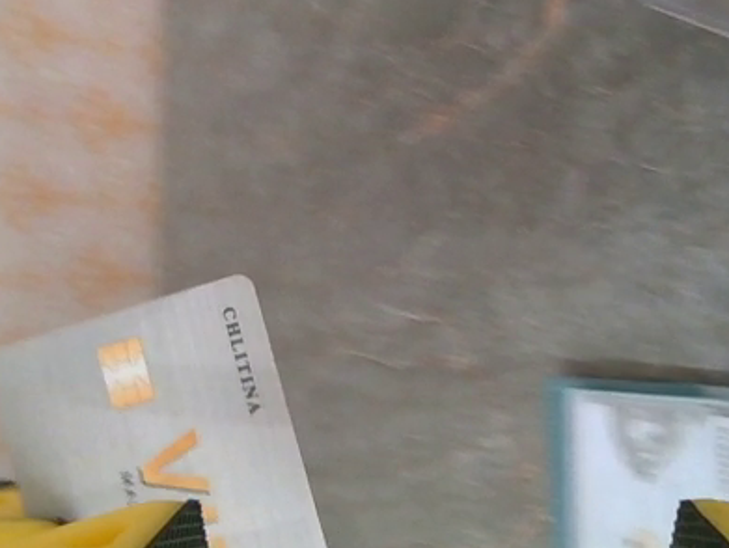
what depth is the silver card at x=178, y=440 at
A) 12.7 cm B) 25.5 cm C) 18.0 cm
A
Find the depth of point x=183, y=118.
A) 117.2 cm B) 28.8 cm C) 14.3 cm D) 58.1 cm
D
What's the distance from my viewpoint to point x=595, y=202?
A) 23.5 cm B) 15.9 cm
A
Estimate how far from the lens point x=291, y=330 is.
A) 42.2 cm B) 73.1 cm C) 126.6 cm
A
